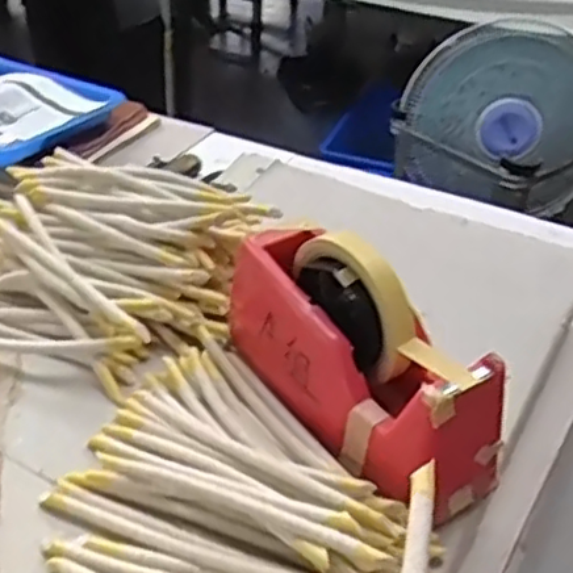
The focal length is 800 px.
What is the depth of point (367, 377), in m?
0.468
